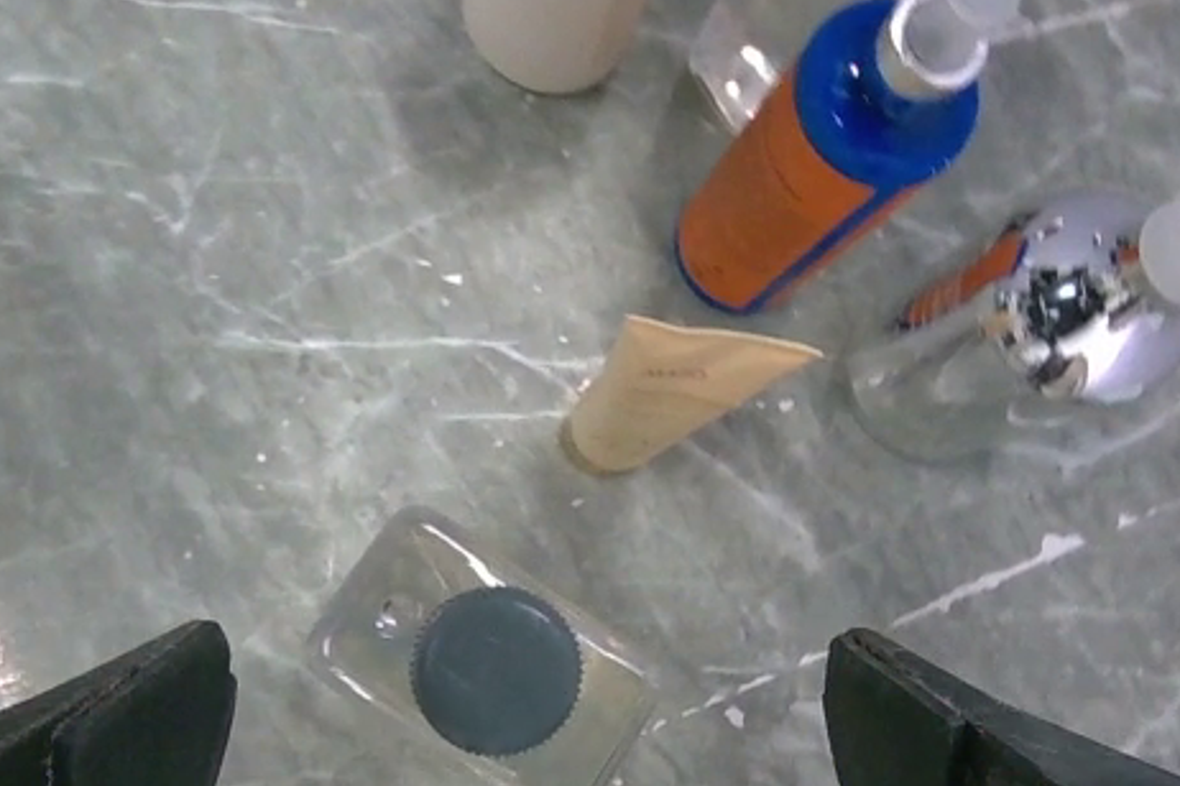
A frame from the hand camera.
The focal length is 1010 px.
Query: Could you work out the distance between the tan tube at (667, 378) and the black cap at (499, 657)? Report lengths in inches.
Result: Just about 4.6 inches.
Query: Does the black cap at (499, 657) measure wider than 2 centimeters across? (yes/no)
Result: Yes.
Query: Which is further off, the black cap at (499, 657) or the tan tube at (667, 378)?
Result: The tan tube is deeper.
